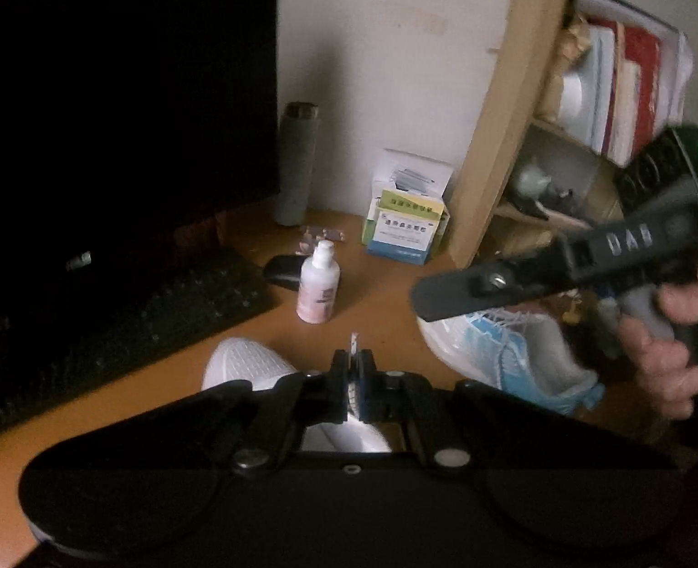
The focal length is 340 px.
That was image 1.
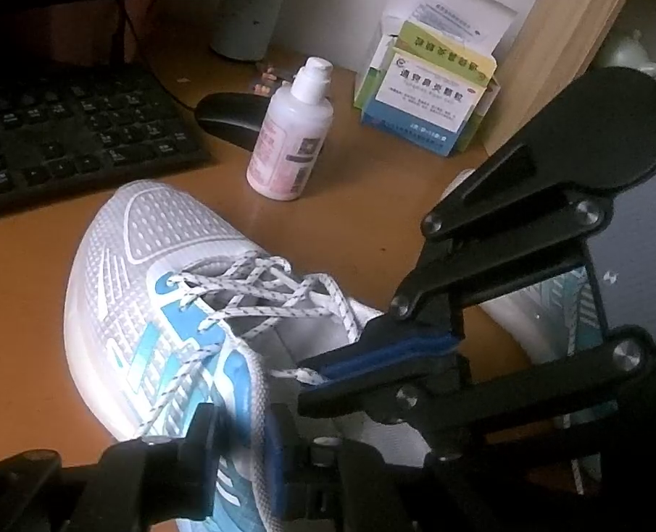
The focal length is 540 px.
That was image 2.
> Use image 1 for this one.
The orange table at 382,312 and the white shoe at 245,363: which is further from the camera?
That's the orange table.
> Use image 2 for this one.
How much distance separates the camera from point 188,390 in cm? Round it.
The camera is 18 centimetres from point 188,390.
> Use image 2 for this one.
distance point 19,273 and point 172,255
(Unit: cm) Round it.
11 centimetres or so.
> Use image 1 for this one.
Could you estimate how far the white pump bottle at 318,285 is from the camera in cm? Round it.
Around 38 centimetres.
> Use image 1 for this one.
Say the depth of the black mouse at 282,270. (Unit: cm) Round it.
Depth: 46 centimetres.
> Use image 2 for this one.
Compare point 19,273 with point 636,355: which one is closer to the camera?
Pretty sure it's point 636,355.
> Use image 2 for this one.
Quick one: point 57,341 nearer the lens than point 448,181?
yes
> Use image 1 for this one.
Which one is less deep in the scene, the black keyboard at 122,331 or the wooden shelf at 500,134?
The black keyboard is closer.
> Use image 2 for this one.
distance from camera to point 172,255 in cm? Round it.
Approximately 24 centimetres.
